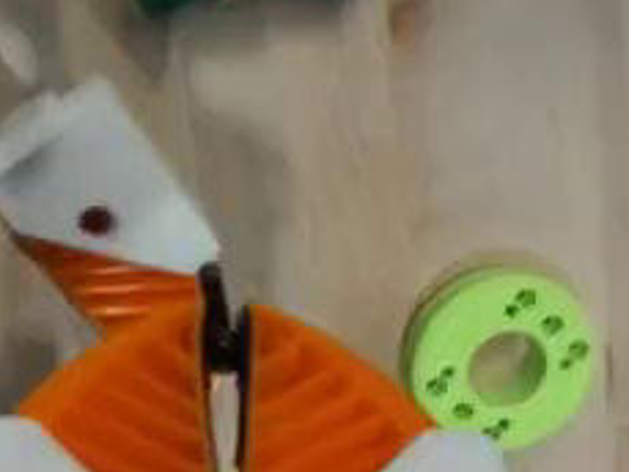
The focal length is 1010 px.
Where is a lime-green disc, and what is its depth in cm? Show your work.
Location: (509, 308)
Endpoints: (413, 320), (588, 384)
Span in the image = sqrt((588 - 413)^2 + (384 - 320)^2) = 186 px
Real span: about 9.0 cm
Depth = focal length * real span / span in the image = 1010 * 9.0 / 186 = 48.9 cm
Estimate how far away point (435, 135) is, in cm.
44.9
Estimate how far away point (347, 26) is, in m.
0.430
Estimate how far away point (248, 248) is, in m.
0.452
